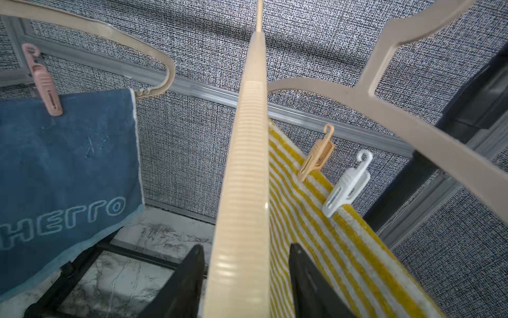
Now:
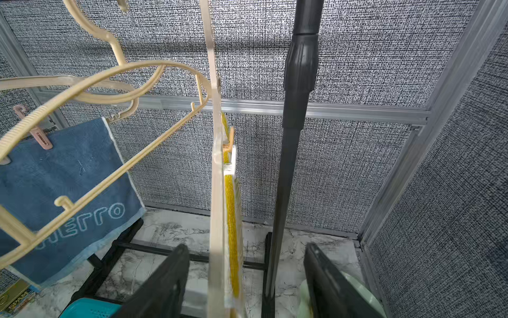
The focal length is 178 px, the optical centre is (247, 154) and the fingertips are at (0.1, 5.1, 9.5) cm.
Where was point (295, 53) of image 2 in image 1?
[490, 79]
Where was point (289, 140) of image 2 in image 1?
[414, 173]
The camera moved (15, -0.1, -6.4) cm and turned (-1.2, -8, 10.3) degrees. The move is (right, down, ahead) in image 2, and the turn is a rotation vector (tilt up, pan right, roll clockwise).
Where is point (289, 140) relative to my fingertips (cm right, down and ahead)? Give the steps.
In image 1: (414, 173)
Lens distortion: small
With the camera's turn undone = (414, 173) rotated by (1.2, 8, -10.3) degrees = (469, 135)
Parallax in x = 469 - 289 = 180 px
Pixels from centre = 469 - 247 = 222 px
Depth = (focal length * move right - pixels from centre * move ahead) / parallax = (178 * 15 - 222 * (-6.4)) / 180 = (2670 - (-1420.8)) / 180 = 4090.8 / 180 = 22.7 cm
Right of the camera = (x - centre x) * depth / focal length = (289 - 247) * 22.7 / 178 = 5.4 cm
Down from the camera = (y - centre y) * depth / focal length = (140 - 154) * 22.7 / 178 = -1.8 cm
Offset = (right, down, depth) - fingertips = (5.4, -1.8, 22.7) - (0.1, 5.1, 9.5) = (5.3, -6.9, 13.2) cm
Between the fingers? no
